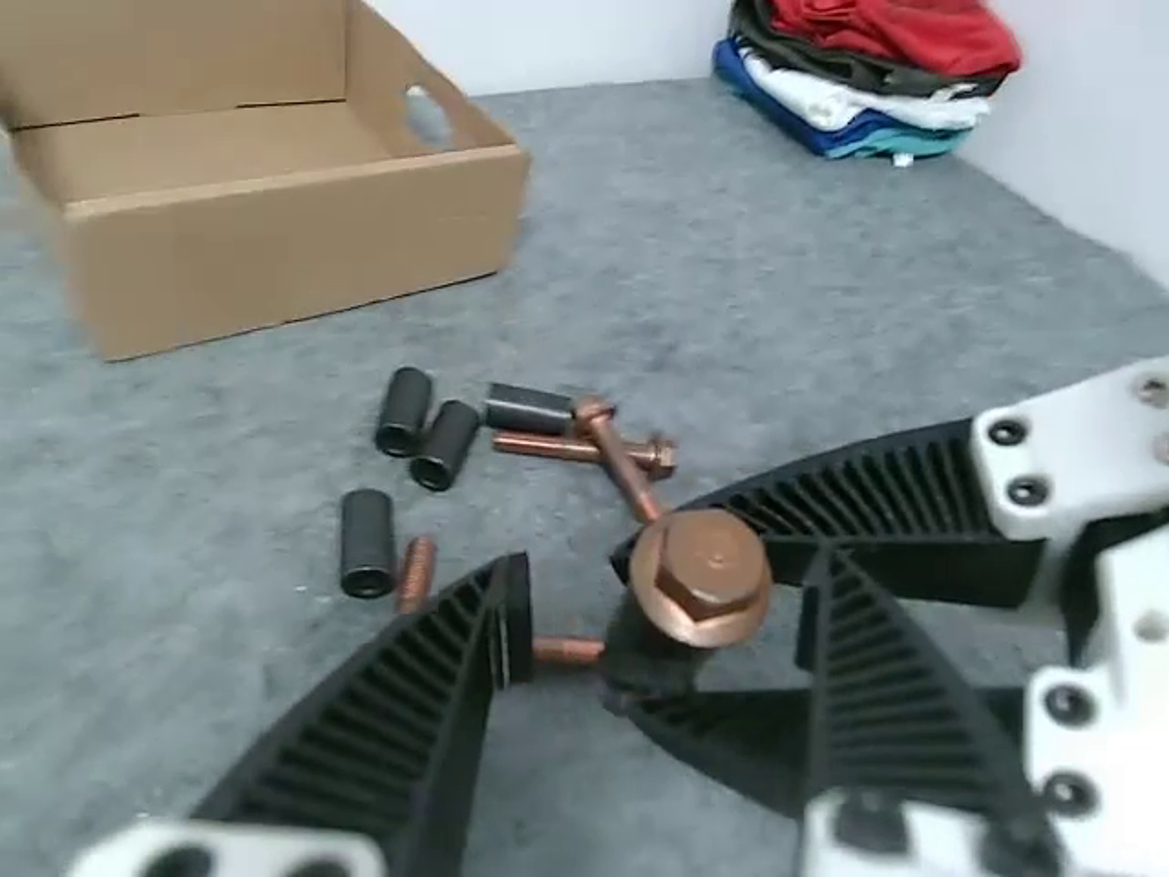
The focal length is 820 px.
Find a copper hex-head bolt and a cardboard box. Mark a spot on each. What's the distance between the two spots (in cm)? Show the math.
Copper hex-head bolt: at (700, 570), depth ≈ 11.6 cm
Cardboard box: at (192, 205), depth ≈ 28.5 cm
Offset in the image plane ≈ 18.0 cm
Depth offset = 28.5 − 11.6 = 16.9 cm
Distance = √(offset in the image plane² + depth offset²) = √(18.0² + 16.9²) = 24.7 cm
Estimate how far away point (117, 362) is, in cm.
32.1
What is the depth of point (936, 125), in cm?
61.9
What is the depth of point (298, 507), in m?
0.29
